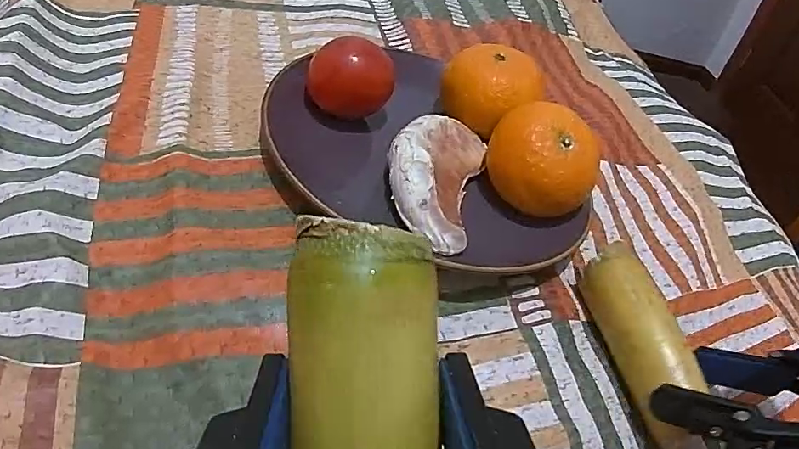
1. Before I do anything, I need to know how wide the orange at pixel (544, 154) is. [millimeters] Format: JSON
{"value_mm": 62}
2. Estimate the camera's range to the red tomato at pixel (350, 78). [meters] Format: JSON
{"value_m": 0.273}
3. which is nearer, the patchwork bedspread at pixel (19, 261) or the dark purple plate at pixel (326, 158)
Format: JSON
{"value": "patchwork bedspread"}
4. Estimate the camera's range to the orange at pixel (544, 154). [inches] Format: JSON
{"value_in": 10.0}
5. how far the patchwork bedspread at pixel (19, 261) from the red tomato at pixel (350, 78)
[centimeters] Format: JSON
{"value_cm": 19.1}
